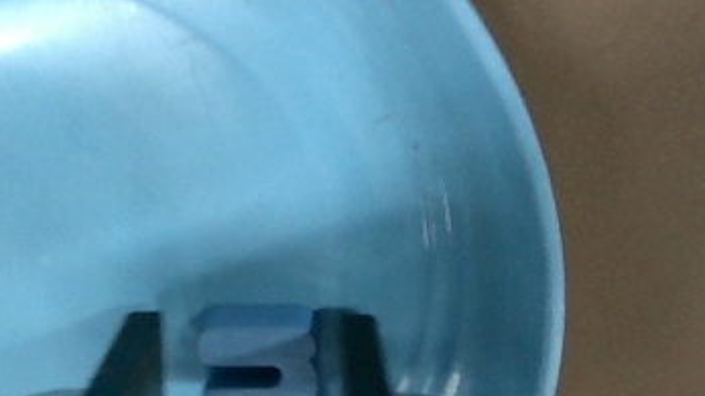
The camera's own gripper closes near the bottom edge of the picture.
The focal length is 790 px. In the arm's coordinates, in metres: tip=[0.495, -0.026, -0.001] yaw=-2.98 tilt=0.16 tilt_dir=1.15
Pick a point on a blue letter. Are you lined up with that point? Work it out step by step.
Blue letter: at (254, 390)
Going straight down, the gripper lands at: (247, 387)
Error right in the picture ≈ 0.003 m
Error up in the picture ≈ 0.005 m
Picture right, in the arm's axes = (cos(yaw), sin(yaw)) = (cos(-2.98), sin(-2.98)) = (-0.987, -0.161)
Picture up, in the arm's axes = (-sin(yaw), cos(yaw)) = (0.161, -0.987)
Move = error right × picture right + error up × picture up = 0.003 × (-0.987, -0.161) + 0.005 × (0.161, -0.987) = (-0.002, -0.005) m
Target = tip + move = (0.495, -0.026) + (-0.002, -0.005) = (0.493, -0.031) m
Distance to move = √((-0.002)² + (-0.005)²) = 0.005 m
Lined up (within 0.02 m)? 0.005 < 0.02, so yes
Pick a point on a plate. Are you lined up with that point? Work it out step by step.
Plate: at (47, 104)
Going straight down, the gripper lands at: (247, 387)
Error right in the picture ≈ -0.037 m
Error up in the picture ≈ 0.062 m
Picture right, in the arm's axes = (cos(yaw), sin(yaw)) = (cos(-2.98), sin(-2.98)) = (-0.987, -0.161)
Picture up, in the arm's axes = (-sin(yaw), cos(yaw)) = (0.161, -0.987)
Move = error right × picture right + error up × picture up = -0.037 × (-0.987, -0.161) + 0.062 × (0.161, -0.987) = (0.047, -0.055) m
Target = tip + move = (0.495, -0.026) + (0.047, -0.055) = (0.542, -0.081) m
Distance to move = √(0.047² + (-0.055)²) = 0.072 m
Lined up (within 0.02 m)? 0.072 ≥ 0.02, so no
